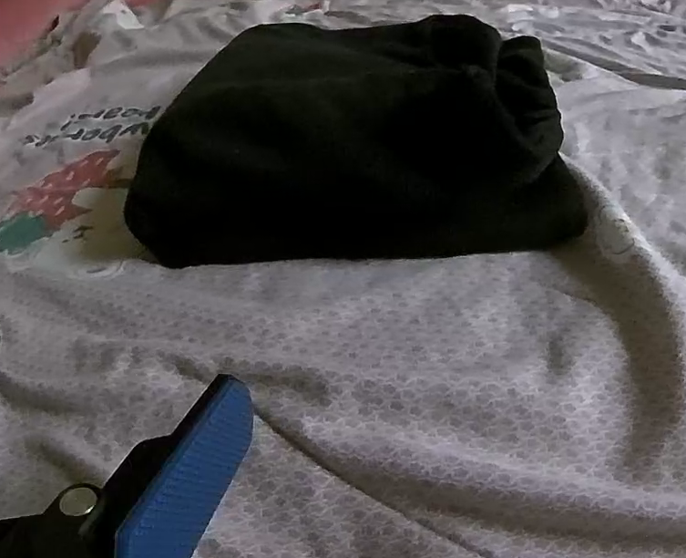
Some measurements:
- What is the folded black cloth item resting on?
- On the wrinkled grey patterned fabric
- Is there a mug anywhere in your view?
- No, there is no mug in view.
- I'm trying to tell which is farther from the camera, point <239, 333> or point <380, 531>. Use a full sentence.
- Checking point <239, 333> against point <380, 531>, the farther from the camera turns out to be point <239, 333>.
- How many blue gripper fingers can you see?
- You can see one blue gripper finger.
